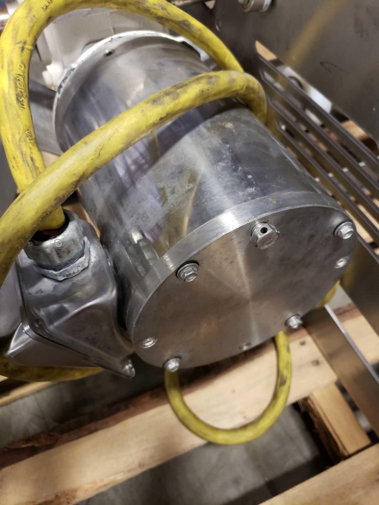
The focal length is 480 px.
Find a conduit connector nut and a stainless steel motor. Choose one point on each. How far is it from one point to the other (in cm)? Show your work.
Conduit connector nut: at (61, 251), depth: about 33.3 cm
Stainless steel motor: at (199, 209), depth: about 33.0 cm
Offset across the image: about 10.0 cm
Depth offset = 33.3 - 33.0 = 0.3 cm
Distance = sqrt(offset across the image^2 + depth offset^2) = sqrt(10.0^2 + 0.3^2) = 10.0 cm
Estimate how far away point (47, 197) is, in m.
0.292
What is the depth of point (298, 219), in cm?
33.8
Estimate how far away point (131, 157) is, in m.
0.361
